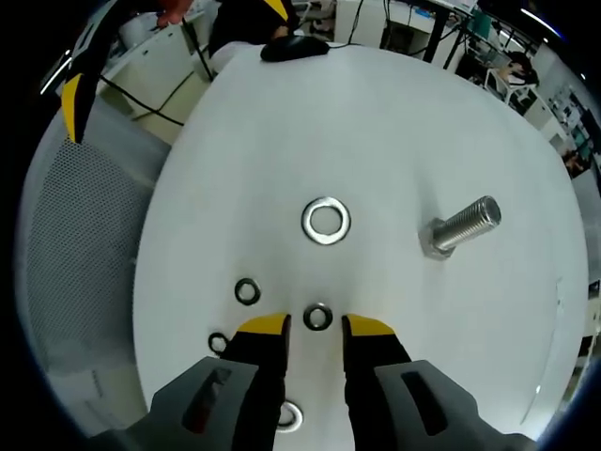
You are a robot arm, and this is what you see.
[request] Seen through the back of a slide of this image, which side holds the large bolt at pixel x=441, y=235, left or right?
[1] left
[2] right
[reply] 1
[request] With pixel columns counted from the left edge, is the large bolt at pixel x=441, y=235's column minus the centre column positive or negative?
[1] negative
[2] positive
[reply] 2
